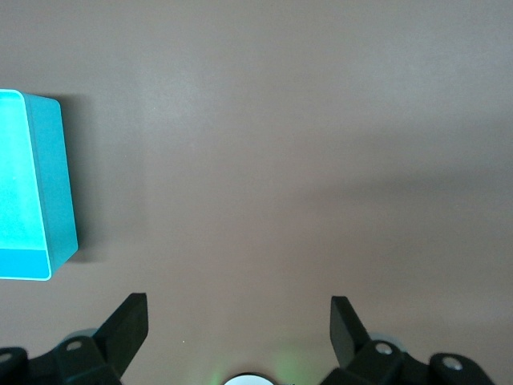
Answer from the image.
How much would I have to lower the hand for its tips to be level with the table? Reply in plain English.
To bring its tips level with the table, the hand must descend 439 millimeters.
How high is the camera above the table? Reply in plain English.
The lens's height over the table is 582 millimeters.
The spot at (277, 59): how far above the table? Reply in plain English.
Relative to the table, the height of the spot at (277, 59) is 0 millimeters.
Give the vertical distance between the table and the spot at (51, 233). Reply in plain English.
Measured up from the table, the spot at (51, 233) is at 74 millimeters.
